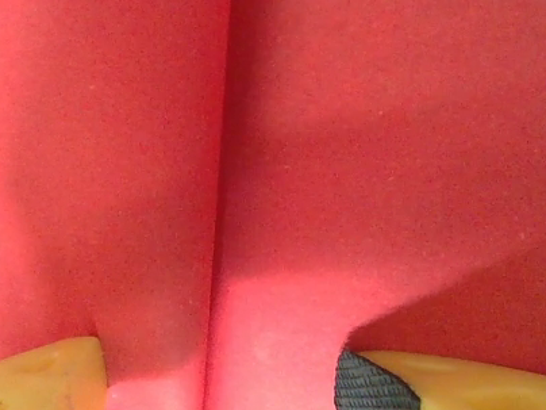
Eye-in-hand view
- Next, the distance between the spot at (106, 332) and the spot at (134, 156). (in inches) Reply in plain English.
- Just about 1.4 inches.
- Could you estimate how far the spot at (289, 58) is from the camera, in inches? Reply in plain English.
- The depth is 2.5 inches.
- What depth would a depth sensor at the camera report for the spot at (50, 288), in inches? Reply in plain English.
- 3.6 inches.
- distance from camera to the spot at (237, 280), in inches? Reply in plain English.
- The spot at (237, 280) sits about 3.2 inches away.
- Distance of the spot at (188, 68) from the lens, in inches? Reply in plain English.
- It's roughly 2.6 inches from the lens.
- I want to know how far the spot at (50, 288) is from the spot at (289, 58). (in inches) Reply in plain English.
- Close to 2.3 inches.
- The spot at (188, 68) from the spot at (237, 280), distance, in inches? Reply in plain English.
- 1.3 inches
